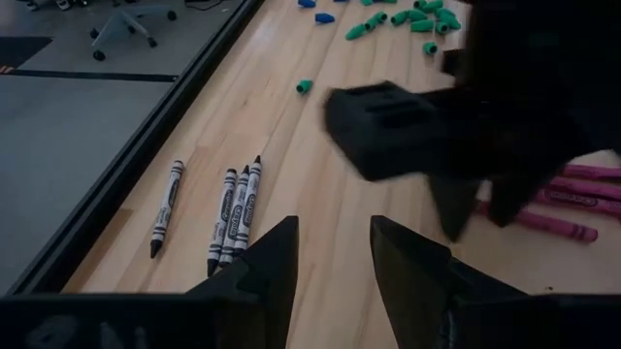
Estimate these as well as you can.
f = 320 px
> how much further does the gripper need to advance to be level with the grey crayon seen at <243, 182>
About 14.2 centimetres
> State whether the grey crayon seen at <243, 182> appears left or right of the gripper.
Left
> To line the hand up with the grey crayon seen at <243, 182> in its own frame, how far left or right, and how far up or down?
6.7 centimetres to the left / 3.6 centimetres down
